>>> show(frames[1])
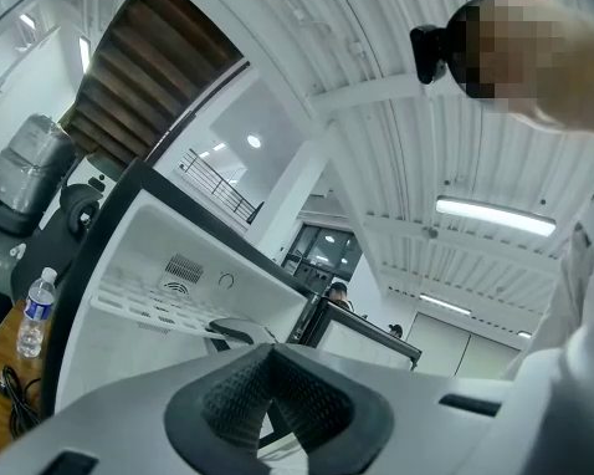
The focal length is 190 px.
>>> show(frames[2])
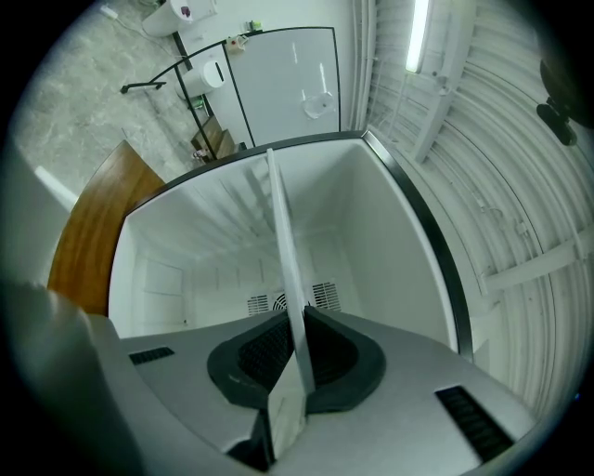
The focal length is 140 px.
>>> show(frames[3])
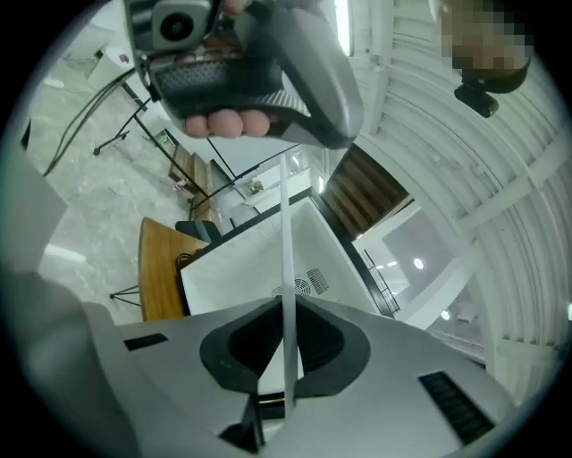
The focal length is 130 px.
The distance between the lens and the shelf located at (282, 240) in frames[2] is 0.4 feet.
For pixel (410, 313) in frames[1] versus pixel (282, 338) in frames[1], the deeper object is pixel (410, 313) in frames[1].
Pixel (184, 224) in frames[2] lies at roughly 0.7 feet from the camera.
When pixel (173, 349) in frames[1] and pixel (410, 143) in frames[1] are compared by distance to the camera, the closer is pixel (173, 349) in frames[1].
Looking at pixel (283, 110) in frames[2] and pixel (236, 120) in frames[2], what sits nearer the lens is pixel (283, 110) in frames[2].
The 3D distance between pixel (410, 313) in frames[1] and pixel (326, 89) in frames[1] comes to 15.9 feet.
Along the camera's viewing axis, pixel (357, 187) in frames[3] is 7.1 feet out.
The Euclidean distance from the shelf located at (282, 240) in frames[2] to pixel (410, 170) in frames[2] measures 7.0 feet.
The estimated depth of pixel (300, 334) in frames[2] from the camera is 0.3 feet.
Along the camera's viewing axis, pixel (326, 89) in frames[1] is 5.0 feet out.
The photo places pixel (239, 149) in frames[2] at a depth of 7.4 feet.
